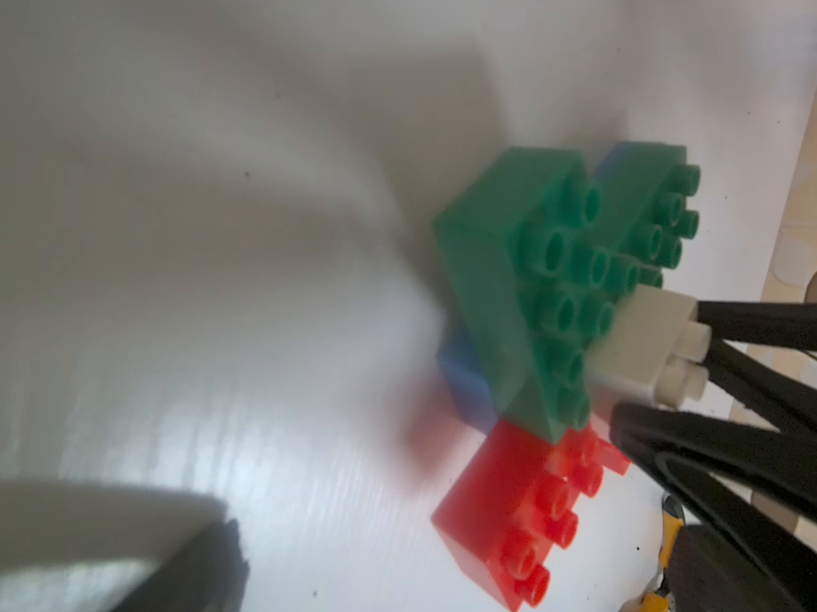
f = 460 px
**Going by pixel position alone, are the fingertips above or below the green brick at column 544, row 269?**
below

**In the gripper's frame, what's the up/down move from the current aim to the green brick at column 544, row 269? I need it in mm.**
46 up

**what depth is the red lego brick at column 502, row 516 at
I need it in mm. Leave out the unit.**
112

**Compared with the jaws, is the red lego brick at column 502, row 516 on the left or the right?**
right

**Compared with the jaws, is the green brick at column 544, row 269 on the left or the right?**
right

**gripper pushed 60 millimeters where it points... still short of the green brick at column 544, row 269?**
no

